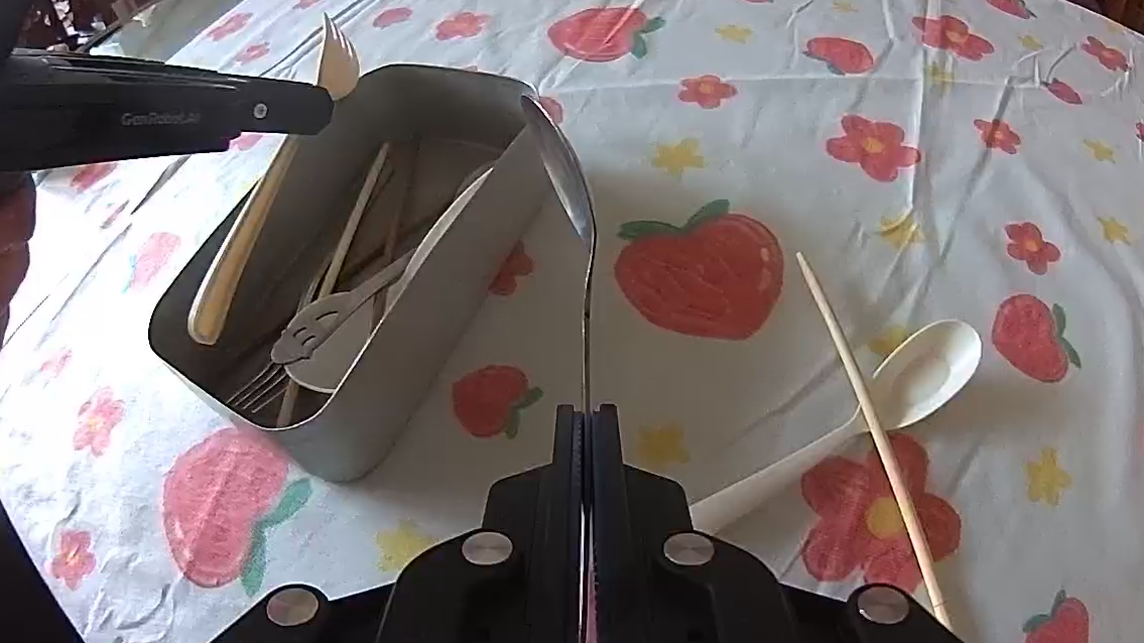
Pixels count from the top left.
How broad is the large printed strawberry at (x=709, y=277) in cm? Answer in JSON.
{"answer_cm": 7.9}
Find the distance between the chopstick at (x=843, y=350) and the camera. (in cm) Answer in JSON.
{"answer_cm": 24.5}
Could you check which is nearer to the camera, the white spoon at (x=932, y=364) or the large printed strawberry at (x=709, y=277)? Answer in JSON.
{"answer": "white spoon"}
